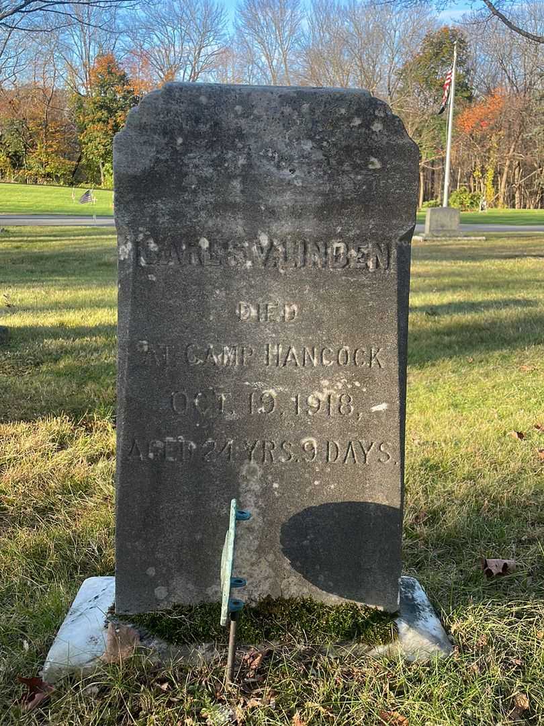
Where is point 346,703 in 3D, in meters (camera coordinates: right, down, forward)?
(0.25, 1.14, 2.06)

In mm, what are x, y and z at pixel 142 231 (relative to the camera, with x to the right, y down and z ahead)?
(-449, -456, 2139)

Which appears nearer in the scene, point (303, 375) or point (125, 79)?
point (303, 375)

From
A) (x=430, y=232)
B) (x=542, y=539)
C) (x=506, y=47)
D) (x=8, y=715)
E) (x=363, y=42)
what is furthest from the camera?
(x=506, y=47)

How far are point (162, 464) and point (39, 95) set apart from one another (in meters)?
47.2

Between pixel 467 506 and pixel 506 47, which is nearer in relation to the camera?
pixel 467 506

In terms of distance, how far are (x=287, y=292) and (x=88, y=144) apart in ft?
149

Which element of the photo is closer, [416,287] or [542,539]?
[542,539]

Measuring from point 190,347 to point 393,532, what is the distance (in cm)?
105

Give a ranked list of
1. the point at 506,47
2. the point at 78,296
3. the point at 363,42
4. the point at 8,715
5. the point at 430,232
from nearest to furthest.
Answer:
the point at 8,715
the point at 78,296
the point at 430,232
the point at 363,42
the point at 506,47

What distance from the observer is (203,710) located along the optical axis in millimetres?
2031

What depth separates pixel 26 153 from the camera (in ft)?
149

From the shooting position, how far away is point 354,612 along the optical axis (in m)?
2.41

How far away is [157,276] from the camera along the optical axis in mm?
2176

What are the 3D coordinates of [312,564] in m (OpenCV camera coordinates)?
(0.16, 0.79, 2.42)

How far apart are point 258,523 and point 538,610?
1241 millimetres

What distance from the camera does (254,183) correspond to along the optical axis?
213cm

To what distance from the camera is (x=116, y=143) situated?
2074 millimetres

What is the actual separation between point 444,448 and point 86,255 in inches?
458

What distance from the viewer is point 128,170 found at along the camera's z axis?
6.87ft

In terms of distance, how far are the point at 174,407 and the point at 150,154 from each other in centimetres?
89

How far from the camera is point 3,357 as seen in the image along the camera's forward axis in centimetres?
565

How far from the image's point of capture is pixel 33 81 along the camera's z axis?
43844 millimetres
